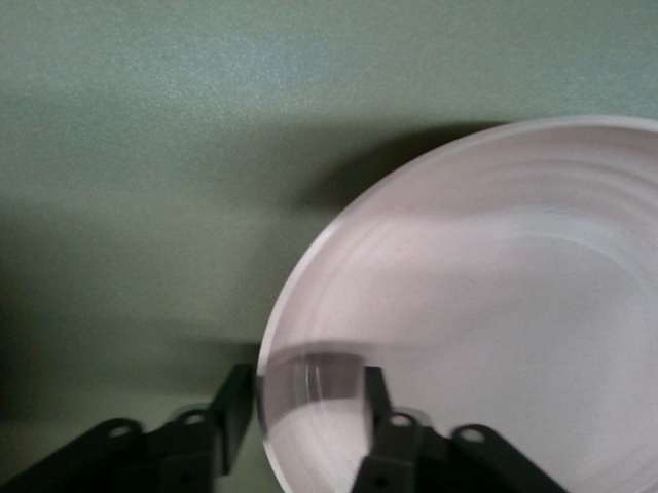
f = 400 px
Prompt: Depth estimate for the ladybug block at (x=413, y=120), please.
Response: Not in frame.

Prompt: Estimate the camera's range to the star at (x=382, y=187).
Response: No star visible.

Prompt: I need the actual distance from the pink plate at (x=492, y=308) to the spot at (x=552, y=120), not the on-screen one.
Response: 7.1 cm.

Prompt: Please give distance of the spot at (x=239, y=416) from the spot at (x=12, y=209).
Response: 11.4 cm.

